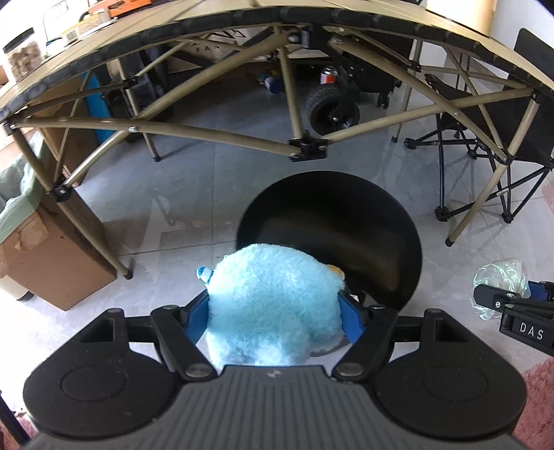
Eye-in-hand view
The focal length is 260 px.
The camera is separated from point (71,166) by 0.70 m.
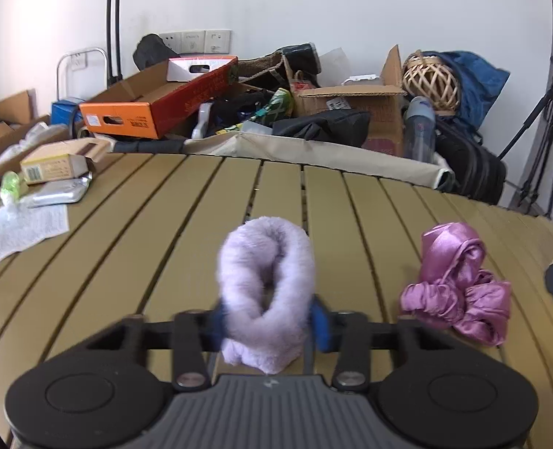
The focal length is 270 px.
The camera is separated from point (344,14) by 0.67 m.
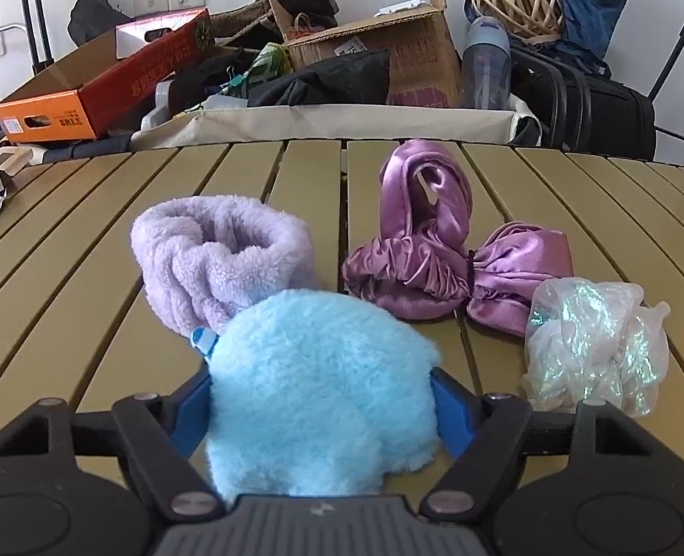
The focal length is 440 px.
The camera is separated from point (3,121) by 0.48 m.
